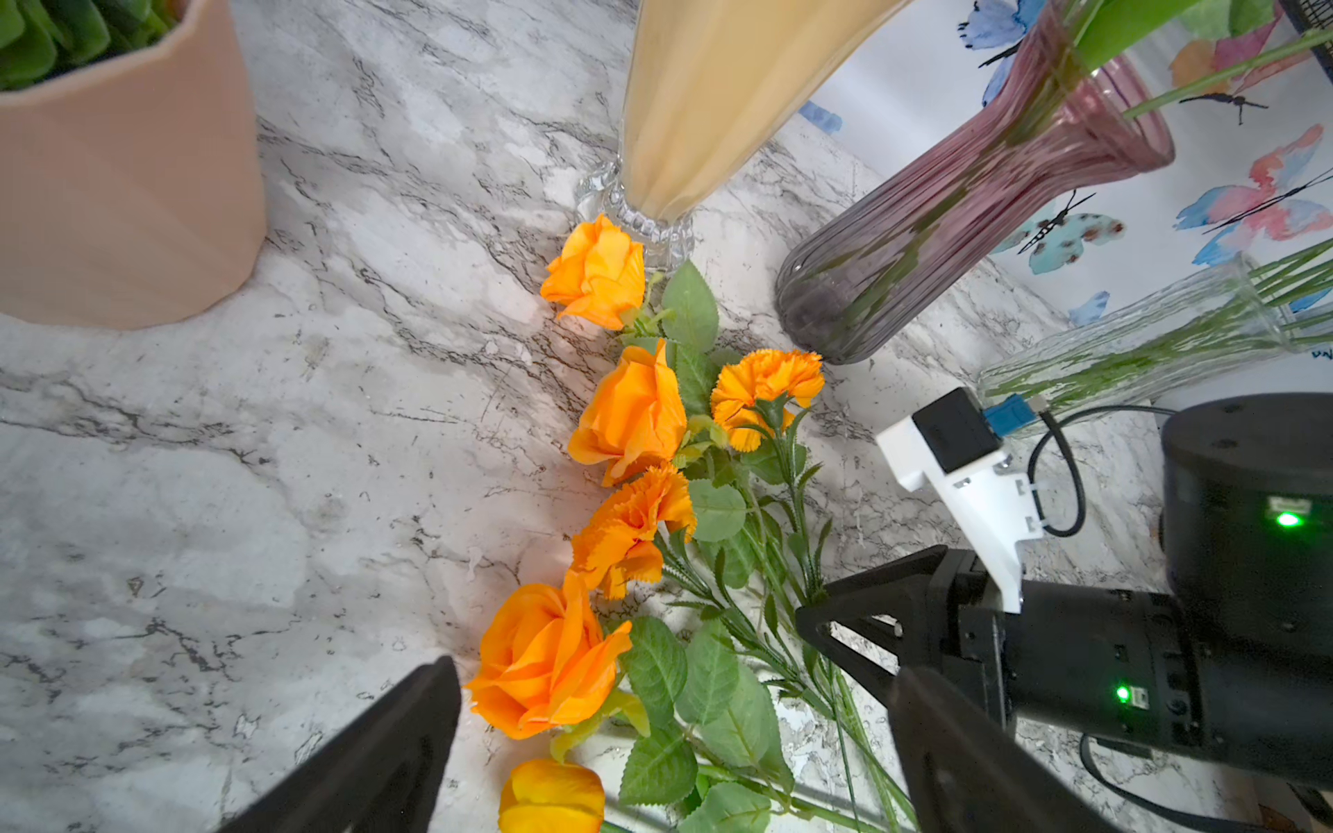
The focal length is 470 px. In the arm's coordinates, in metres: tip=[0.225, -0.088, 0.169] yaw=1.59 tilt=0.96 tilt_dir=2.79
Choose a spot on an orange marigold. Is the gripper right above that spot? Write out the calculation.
Orange marigold: at (770, 374)
Spot straight below the gripper: (556, 664)
Offset right in the image ~ 0.106 m
Offset up in the image ~ 0.134 m
Image right, in the arm's axes = (cos(yaw), sin(yaw)) = (cos(1.59), sin(1.59)) = (-0.019, 1.000)
Image up, in the arm's axes = (-sin(yaw), cos(yaw)) = (-1.000, -0.019)
Move = offset right * image right + offset up * image up = 0.106 * (-0.019, 1.000) + 0.134 * (-1.000, -0.019) = (-0.136, 0.103) m
New position = tip + move = (0.225, -0.088) + (-0.136, 0.103) = (0.089, 0.015) m
Length of the move = sqrt((-0.136)**2 + 0.103**2) = 0.171 m
Lined up (within 0.02 m)? 0.171 >= 0.02, so no
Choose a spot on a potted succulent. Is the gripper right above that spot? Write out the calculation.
Potted succulent: at (132, 206)
Spot straight below the gripper: (556, 664)
Offset right in the image ~ -0.150 m
Offset up in the image ~ 0.128 m
Image right, in the arm's axes = (cos(yaw), sin(yaw)) = (cos(1.59), sin(1.59)) = (-0.019, 1.000)
Image up, in the arm's axes = (-sin(yaw), cos(yaw)) = (-1.000, -0.019)
Move = offset right * image right + offset up * image up = -0.150 * (-0.019, 1.000) + 0.128 * (-1.000, -0.019) = (-0.125, -0.152) m
New position = tip + move = (0.225, -0.088) + (-0.125, -0.152) = (0.100, -0.240) m
Length of the move = sqrt((-0.125)**2 + (-0.152)**2) = 0.197 m
Lined up (within 0.02 m)? 0.197 >= 0.02, so no
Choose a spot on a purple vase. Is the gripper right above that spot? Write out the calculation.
Purple vase: at (1052, 140)
Spot straight below the gripper: (556, 664)
Offset right in the image ~ 0.190 m
Offset up in the image ~ 0.216 m
Image right, in the arm's axes = (cos(yaw), sin(yaw)) = (cos(1.59), sin(1.59)) = (-0.019, 1.000)
Image up, in the arm's axes = (-sin(yaw), cos(yaw)) = (-1.000, -0.019)
Move = offset right * image right + offset up * image up = 0.190 * (-0.019, 1.000) + 0.216 * (-1.000, -0.019) = (-0.220, 0.186) m
New position = tip + move = (0.225, -0.088) + (-0.220, 0.186) = (0.005, 0.098) m
Length of the move = sqrt((-0.220)**2 + 0.186**2) = 0.288 m
Lined up (within 0.02 m)? 0.288 >= 0.02, so no
